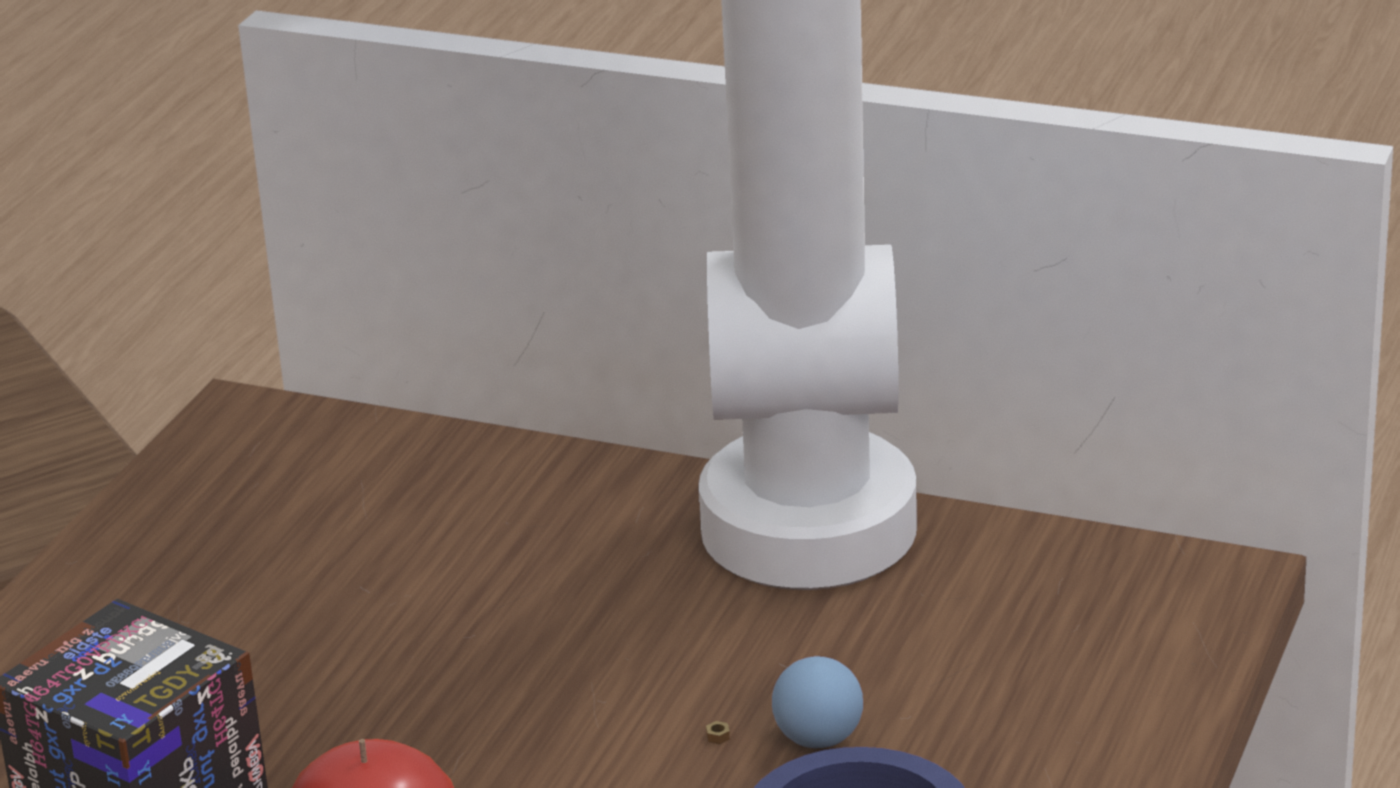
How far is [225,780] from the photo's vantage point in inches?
53.02

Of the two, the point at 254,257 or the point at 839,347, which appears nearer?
the point at 839,347

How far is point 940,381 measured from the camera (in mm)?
1705

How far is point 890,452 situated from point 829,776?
23.8cm

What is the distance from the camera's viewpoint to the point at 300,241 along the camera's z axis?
1.81 meters

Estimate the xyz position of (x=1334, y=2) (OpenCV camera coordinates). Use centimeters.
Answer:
(81.8, -50.5, 428.4)

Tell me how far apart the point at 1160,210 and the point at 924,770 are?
351 millimetres

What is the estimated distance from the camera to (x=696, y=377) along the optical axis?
1760 millimetres

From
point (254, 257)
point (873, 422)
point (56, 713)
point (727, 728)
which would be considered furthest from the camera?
point (254, 257)

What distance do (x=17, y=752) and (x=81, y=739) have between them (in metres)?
0.05

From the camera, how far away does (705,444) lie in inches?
70.05

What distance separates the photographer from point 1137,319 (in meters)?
1.64

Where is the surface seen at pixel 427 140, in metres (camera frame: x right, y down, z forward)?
(-0.143, -0.133, 1.748)

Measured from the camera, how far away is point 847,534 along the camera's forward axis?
1.54m

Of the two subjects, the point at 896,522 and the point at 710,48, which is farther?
the point at 710,48

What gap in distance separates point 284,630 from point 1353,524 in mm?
532

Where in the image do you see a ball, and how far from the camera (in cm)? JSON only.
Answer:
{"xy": [817, 702], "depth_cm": 142.9}

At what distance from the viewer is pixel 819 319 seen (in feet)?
4.94
